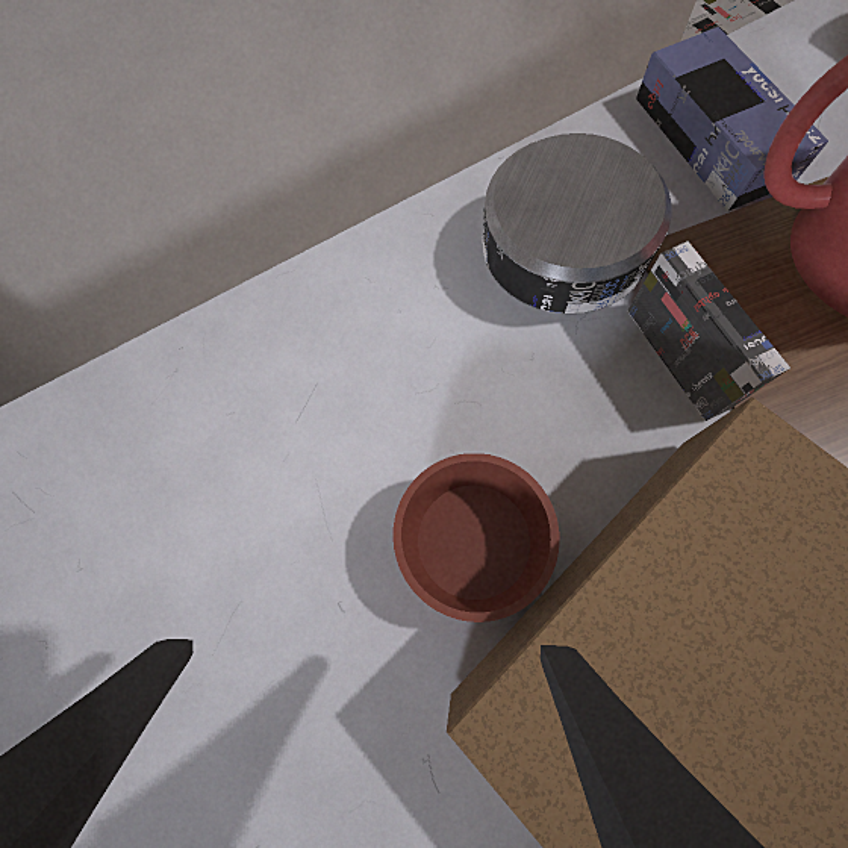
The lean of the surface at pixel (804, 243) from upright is 1°.
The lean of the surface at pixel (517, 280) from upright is 0°.
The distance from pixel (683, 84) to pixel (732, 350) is 16.2 cm.
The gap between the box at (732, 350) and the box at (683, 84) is 7.0 cm.
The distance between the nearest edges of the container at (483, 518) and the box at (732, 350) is 8.8 cm.
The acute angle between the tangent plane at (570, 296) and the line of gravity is 0°.
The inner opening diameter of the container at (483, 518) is 5.6 cm.
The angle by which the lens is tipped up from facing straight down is 19°.
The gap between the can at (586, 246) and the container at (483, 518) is 8.5 cm.
